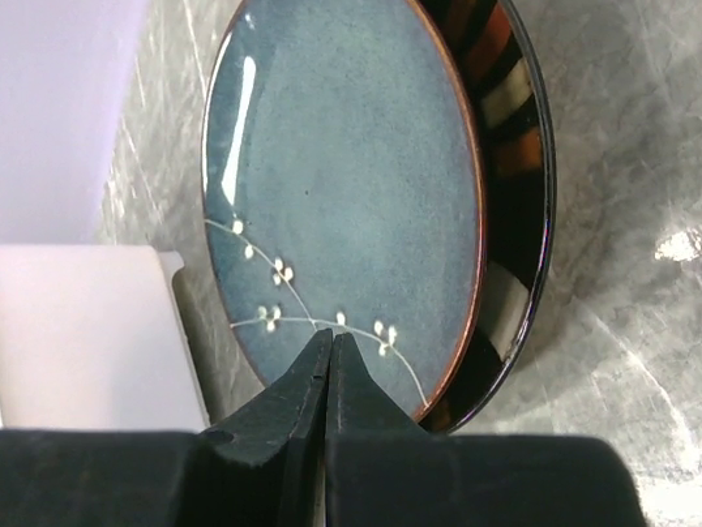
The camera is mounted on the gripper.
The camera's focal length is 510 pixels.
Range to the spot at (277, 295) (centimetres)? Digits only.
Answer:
28.9
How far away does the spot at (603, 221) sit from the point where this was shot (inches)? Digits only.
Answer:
6.8
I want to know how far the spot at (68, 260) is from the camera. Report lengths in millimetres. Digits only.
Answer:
431
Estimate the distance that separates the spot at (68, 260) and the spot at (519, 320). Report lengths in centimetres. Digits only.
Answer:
40.0
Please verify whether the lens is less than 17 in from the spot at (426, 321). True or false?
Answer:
True
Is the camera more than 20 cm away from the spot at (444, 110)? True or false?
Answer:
False
